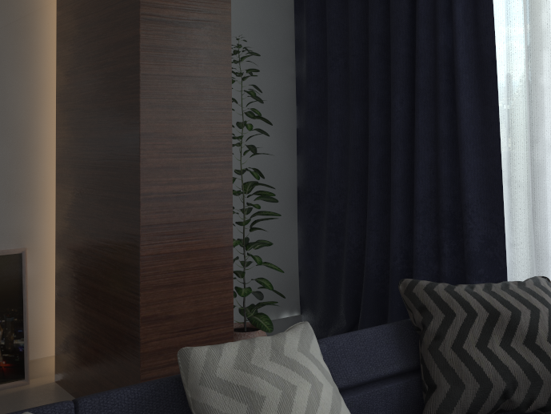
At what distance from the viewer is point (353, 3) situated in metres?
4.14

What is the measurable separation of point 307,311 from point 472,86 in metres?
1.94

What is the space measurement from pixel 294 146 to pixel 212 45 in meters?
1.70

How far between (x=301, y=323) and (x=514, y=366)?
749mm

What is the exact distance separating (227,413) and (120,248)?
4.57ft

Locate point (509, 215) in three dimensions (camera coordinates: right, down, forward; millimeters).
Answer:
(1144, 36, 3500)

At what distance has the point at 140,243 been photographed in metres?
2.97

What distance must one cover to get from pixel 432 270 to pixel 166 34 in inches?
75.5

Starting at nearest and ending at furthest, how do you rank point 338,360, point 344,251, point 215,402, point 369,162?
point 215,402, point 338,360, point 369,162, point 344,251

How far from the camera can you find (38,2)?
3.77 m

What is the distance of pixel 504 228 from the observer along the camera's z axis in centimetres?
348

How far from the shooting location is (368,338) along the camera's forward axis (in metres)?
2.51

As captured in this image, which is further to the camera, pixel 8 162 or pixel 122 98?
pixel 8 162

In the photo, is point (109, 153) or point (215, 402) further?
point (109, 153)

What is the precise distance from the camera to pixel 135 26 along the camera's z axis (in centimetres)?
292

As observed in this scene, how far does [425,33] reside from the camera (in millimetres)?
3721

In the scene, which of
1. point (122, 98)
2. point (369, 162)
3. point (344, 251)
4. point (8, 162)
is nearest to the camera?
point (122, 98)

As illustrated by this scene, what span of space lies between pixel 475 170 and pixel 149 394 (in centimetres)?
218

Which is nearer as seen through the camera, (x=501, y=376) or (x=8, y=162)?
(x=501, y=376)

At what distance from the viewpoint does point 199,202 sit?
312 cm

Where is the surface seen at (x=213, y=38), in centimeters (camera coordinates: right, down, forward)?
(-28, -75, 310)

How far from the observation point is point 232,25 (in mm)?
4360

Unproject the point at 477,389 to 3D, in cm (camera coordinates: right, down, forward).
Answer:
(66, 59, 241)
